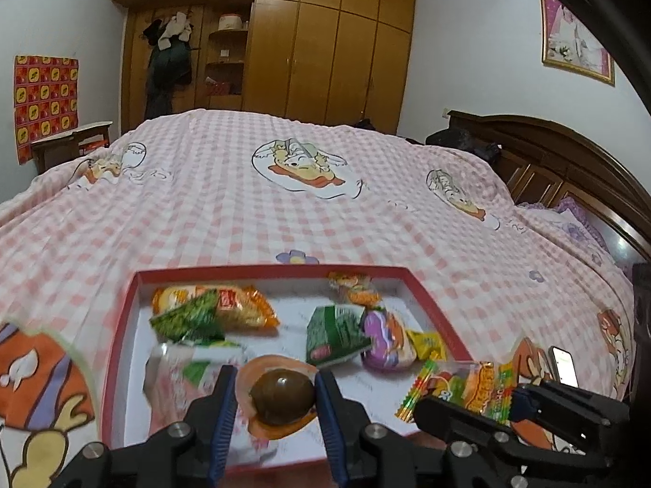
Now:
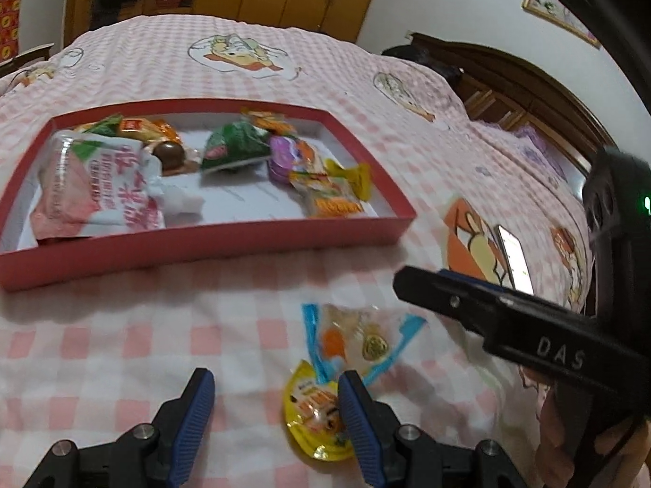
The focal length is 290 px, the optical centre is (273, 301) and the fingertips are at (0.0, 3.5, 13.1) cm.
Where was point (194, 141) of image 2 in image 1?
[286, 313]
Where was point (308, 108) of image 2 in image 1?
[389, 265]
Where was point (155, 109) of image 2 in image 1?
[243, 273]
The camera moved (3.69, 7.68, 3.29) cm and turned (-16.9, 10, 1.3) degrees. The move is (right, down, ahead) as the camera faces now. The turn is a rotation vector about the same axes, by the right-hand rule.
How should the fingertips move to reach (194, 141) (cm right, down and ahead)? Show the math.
In image 1: (286, 313)
Lens distortion: too large to triangulate
Depth ≈ 22.1 cm
Right of the camera ≈ -6.9 cm
Down from the camera ≈ -14.0 cm
From the fingertips = (right, down, depth) - fingertips = (-6.9, -14.0, 22.1) - (0.0, 3.5, 13.1) = (-6.9, -17.5, 9.0) cm
Between the fingers? no
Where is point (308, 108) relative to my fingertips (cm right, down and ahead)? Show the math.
In image 1: (389, 265)
Lens distortion: too large to triangulate
Depth ≈ 25.4 cm
Right of the camera ≈ 3.7 cm
Down from the camera ≈ -20.3 cm
From the fingertips = (right, down, depth) - fingertips = (3.7, -20.3, 25.4) - (0.0, 3.5, 13.1) = (3.7, -23.8, 12.3) cm
Between the fingers? no
